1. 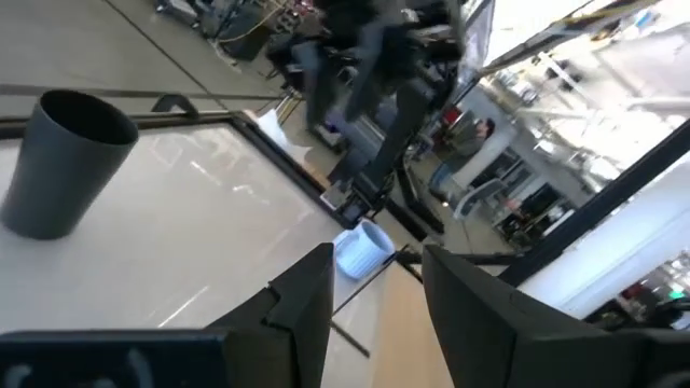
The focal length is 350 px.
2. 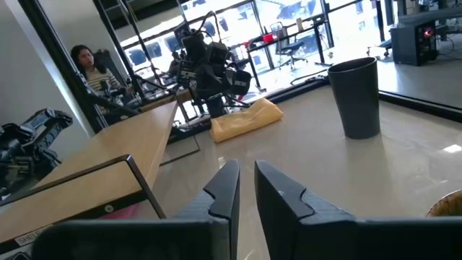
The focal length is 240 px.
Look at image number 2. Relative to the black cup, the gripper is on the left.
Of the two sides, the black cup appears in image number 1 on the left.
